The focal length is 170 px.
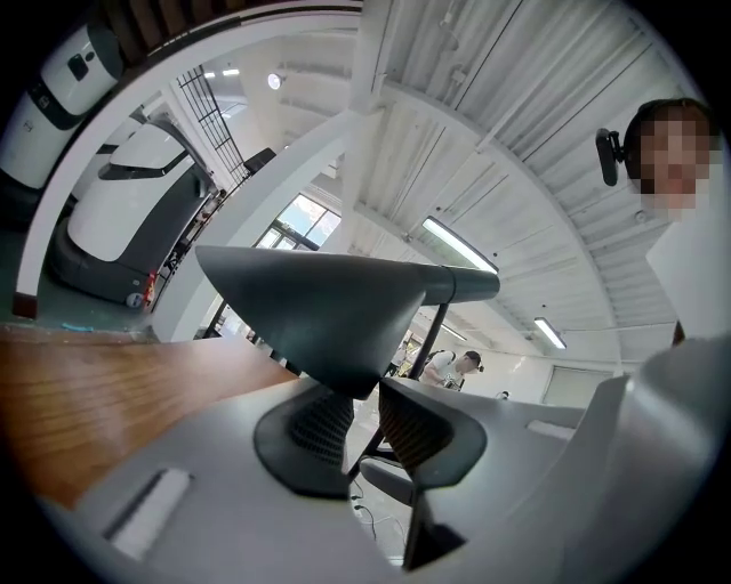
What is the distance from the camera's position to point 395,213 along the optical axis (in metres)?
2.624

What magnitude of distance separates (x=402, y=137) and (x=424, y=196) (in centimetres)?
79.9

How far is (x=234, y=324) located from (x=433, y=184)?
2.633m

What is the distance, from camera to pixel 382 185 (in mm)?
2247

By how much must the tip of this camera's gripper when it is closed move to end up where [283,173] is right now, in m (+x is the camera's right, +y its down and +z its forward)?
(-0.538, -0.817, 0.826)

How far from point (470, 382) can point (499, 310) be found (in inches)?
115.31

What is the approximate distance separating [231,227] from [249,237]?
14.5 centimetres

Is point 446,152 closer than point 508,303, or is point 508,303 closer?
point 446,152

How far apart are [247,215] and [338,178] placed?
20.391 ft

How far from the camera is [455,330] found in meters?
4.489

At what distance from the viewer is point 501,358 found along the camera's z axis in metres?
4.098

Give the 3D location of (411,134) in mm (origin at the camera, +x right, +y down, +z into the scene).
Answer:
(478, -1605, 1364)

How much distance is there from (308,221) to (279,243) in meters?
1.534

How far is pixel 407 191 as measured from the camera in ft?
6.875

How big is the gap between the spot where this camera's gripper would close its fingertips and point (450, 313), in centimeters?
509.1

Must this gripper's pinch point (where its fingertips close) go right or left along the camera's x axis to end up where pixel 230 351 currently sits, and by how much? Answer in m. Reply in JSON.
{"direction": "left", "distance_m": 0.534}

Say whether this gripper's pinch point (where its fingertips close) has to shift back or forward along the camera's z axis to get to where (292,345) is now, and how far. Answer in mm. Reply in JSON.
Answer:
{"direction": "back", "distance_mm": 36}

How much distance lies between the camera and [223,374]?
0.408 meters

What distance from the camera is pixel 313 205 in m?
6.904

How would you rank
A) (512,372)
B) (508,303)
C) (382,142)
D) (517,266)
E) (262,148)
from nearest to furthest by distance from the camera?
(382,142), (517,266), (508,303), (512,372), (262,148)

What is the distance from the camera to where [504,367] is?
3878 mm

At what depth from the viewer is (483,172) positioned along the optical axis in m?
1.303

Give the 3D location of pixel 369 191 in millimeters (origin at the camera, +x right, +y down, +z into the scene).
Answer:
(70, -1562, 2474)

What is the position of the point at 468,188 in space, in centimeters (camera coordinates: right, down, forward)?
(114.2, -112.1, 156.0)

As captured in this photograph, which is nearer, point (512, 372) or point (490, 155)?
point (490, 155)

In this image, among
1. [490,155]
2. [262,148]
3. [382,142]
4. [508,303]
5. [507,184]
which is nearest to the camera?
[490,155]

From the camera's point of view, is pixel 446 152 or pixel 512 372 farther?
pixel 512 372
